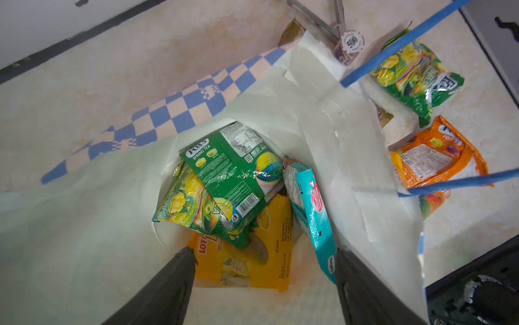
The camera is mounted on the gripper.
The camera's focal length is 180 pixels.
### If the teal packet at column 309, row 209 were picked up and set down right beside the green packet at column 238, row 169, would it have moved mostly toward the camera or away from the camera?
away from the camera

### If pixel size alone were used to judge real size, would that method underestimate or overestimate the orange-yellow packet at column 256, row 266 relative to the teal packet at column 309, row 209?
underestimate

